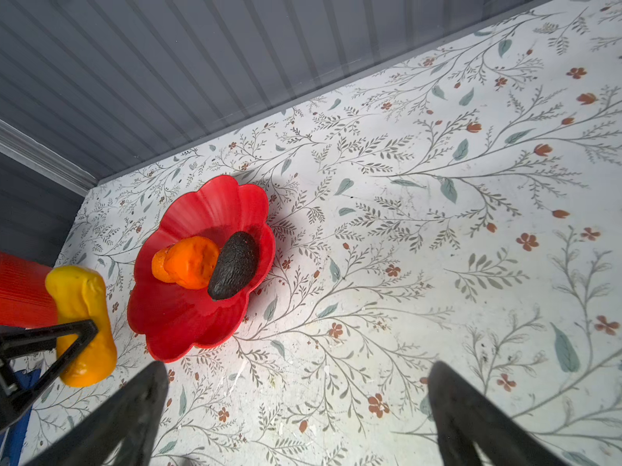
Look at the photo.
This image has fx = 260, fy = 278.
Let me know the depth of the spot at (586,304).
About 23.2 cm
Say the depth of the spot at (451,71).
About 38.7 cm
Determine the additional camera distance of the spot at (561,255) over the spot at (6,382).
About 6.2 cm
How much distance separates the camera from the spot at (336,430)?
About 26.0 cm
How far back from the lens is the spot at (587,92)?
About 30.2 cm
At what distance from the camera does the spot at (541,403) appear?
About 21.8 cm
